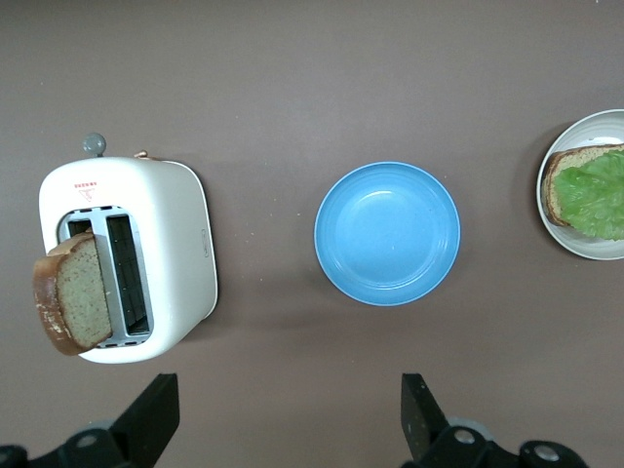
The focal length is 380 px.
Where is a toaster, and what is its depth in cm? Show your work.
Position in the image: (141, 204)
Edges: (115, 157), (145, 359)
Span in pixels = √((145 − 115)² + (359 − 157)²) = 204 px
Real span ≈ 21.7 cm
Depth = focal length × real span / span in pixels = 380 × 21.7 / 204 = 40.4 cm
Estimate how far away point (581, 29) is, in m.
0.50
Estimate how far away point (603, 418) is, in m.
0.56
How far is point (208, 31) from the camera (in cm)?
51.3
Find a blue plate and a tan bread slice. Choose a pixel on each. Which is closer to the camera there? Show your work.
Blue plate: at (386, 228), depth ≈ 53.4 cm
Tan bread slice: at (70, 296), depth ≈ 34.3 cm
Comparison: 34.3 < 53.4
Closer to the camera: tan bread slice
